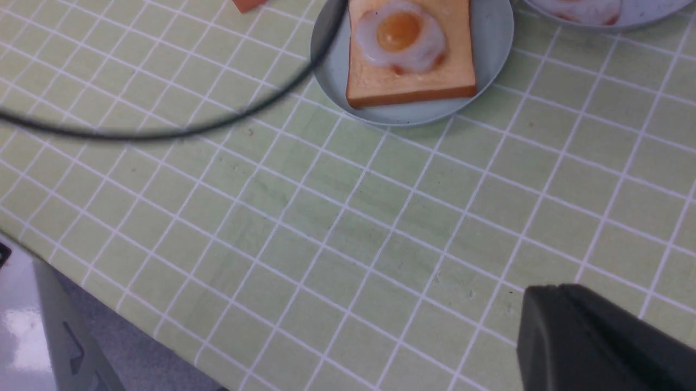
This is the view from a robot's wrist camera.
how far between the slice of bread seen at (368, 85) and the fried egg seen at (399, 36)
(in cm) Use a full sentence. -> In the real scene, the slice of bread seen at (368, 85) and the fried egg seen at (399, 36) are separated by 5.2 cm, point to point.
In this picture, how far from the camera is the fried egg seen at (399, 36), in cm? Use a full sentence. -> Judging by eye, the fried egg seen at (399, 36) is 44.4 cm from the camera.
